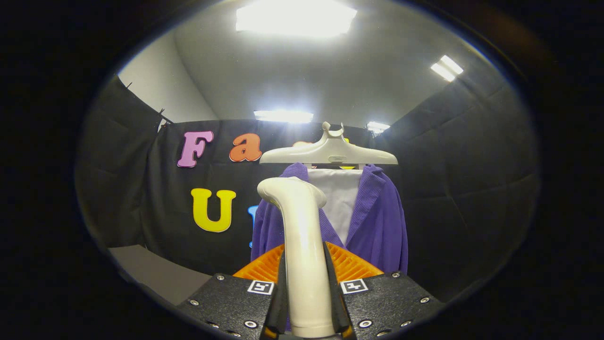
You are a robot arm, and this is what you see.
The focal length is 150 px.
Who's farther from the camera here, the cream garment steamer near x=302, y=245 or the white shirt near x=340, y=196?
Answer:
the white shirt
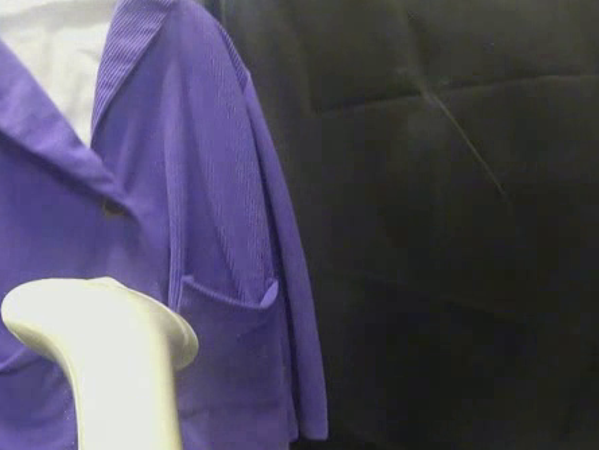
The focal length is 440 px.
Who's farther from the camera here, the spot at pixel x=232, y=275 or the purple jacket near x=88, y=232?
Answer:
the spot at pixel x=232, y=275
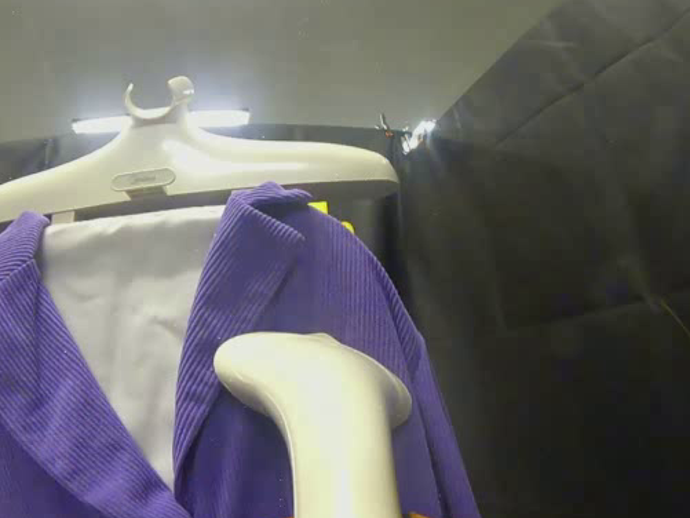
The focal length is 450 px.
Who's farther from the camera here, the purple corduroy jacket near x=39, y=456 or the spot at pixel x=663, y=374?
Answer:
the spot at pixel x=663, y=374
